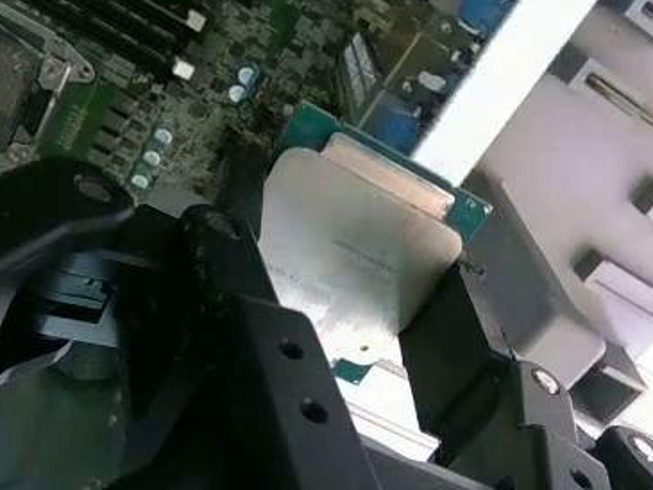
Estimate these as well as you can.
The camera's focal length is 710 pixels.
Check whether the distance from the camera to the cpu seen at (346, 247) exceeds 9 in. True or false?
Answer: False.
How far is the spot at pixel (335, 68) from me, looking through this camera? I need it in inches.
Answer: 12.8 in.
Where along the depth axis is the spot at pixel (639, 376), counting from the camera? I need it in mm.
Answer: 398 mm.
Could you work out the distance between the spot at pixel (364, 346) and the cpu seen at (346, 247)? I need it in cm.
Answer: 2.4 cm.
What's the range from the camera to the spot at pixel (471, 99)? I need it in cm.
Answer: 18.2 cm.
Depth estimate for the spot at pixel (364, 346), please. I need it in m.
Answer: 0.152 m.
